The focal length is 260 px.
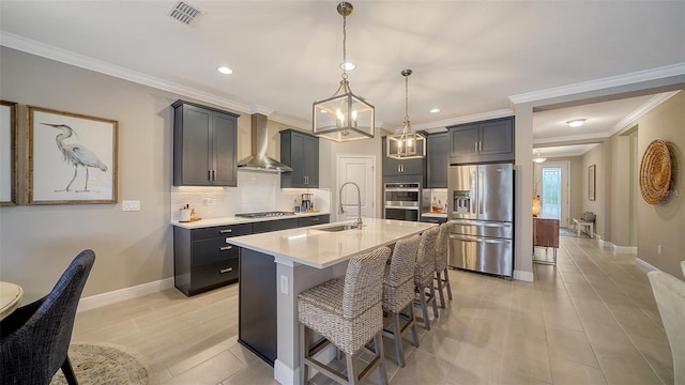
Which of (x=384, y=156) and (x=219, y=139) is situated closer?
(x=219, y=139)

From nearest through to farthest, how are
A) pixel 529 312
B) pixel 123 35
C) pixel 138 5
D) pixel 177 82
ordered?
1. pixel 138 5
2. pixel 123 35
3. pixel 529 312
4. pixel 177 82

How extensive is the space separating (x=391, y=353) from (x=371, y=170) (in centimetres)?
386

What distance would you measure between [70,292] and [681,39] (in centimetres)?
497

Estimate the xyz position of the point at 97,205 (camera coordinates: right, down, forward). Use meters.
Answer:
(-2.75, 0.15, 2.92)

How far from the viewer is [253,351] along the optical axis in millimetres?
2102

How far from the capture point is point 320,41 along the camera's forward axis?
247cm

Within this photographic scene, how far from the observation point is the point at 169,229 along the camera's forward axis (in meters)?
3.48

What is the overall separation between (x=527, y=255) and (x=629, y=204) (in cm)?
373

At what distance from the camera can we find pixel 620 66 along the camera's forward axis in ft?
9.58

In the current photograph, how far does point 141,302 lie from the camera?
3.04m

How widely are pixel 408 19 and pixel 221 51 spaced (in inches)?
73.6

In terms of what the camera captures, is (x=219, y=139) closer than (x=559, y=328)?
No

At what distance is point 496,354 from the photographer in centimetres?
211

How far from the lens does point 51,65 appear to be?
8.73 ft

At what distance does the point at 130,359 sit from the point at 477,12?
3.85m

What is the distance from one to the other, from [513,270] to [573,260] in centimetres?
215

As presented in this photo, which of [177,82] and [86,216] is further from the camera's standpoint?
[177,82]

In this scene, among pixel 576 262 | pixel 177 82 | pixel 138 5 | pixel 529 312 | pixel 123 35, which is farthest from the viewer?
pixel 576 262

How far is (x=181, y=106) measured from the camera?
338cm

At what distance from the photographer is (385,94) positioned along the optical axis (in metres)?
3.81

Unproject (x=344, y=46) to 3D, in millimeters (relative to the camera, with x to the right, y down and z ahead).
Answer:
(15, -1322, 2348)

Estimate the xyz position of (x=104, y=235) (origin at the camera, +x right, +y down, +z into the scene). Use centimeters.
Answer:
(-272, 49, 296)
